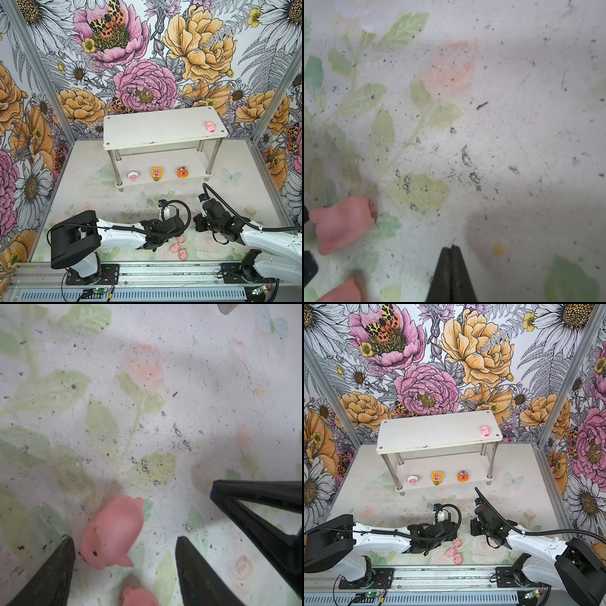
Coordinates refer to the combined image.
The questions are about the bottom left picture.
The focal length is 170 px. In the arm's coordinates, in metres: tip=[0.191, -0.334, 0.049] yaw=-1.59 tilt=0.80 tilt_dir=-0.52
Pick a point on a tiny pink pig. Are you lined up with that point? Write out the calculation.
Tiny pink pig: at (113, 533)
Spot straight below the gripper: (117, 544)
Error right in the image: about -0.003 m
Error up in the image: about 0.006 m
Image right, in the arm's axes = (cos(yaw), sin(yaw)) = (cos(-1.59), sin(-1.59)) = (-0.019, -1.000)
Image up, in the arm's axes = (-sin(yaw), cos(yaw)) = (1.000, -0.019)
Move = error right * image right + error up * image up = -0.003 * (-0.019, -1.000) + 0.006 * (1.000, -0.019) = (0.006, 0.003) m
New position = tip + move = (0.191, -0.334) + (0.006, 0.003) = (0.197, -0.331) m
Length of the move = sqrt(0.006^2 + 0.003^2) = 0.007 m
Lined up (within 0.02 m)? 0.007 < 0.02, so yes
